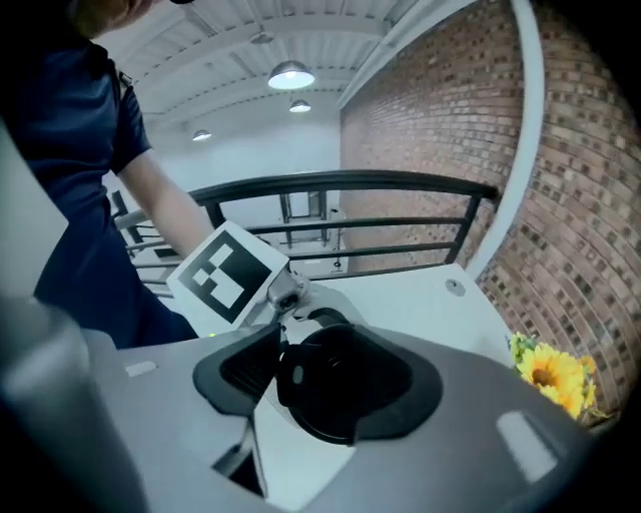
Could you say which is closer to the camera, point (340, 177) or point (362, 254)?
point (340, 177)

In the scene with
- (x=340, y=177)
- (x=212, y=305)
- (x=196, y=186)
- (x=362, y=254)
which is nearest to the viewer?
(x=212, y=305)

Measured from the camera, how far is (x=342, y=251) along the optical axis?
2.573 ft

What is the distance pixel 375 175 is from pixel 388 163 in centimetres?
177.7

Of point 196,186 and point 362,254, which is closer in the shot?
point 362,254

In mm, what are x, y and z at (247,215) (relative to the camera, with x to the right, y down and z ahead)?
(-2349, -1182, 4678)

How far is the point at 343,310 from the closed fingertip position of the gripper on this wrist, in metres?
0.06

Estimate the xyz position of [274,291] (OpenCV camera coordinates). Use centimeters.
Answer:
(-3.3, 3.0, 11.1)

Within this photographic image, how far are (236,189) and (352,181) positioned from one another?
0.46 metres

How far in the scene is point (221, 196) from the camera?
55.2 cm

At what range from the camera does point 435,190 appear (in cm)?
57.3

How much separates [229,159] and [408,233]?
5.39 m

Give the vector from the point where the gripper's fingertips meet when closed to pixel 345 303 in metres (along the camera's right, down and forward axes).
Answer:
(0.035, 0.002, 0.049)

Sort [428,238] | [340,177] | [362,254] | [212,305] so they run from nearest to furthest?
[212,305] → [340,177] → [362,254] → [428,238]

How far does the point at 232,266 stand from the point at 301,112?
549.8cm

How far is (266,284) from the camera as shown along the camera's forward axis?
0.11 metres

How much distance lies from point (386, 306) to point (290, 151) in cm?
530.0

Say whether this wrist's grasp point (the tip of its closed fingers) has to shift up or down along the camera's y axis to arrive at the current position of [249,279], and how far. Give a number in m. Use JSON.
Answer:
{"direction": "up", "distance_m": 0.032}

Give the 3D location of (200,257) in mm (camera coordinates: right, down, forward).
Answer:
(-90, 4, 98)

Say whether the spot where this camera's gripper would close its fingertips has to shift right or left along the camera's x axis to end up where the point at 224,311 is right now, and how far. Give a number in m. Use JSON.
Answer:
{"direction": "left", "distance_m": 0.059}

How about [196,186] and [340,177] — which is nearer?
[340,177]

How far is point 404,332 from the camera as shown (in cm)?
26.9

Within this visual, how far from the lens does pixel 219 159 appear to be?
3.96m

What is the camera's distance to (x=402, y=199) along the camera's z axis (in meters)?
1.64

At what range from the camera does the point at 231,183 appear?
1.785 ft

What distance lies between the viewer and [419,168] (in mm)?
1249

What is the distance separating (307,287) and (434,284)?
1.279ft
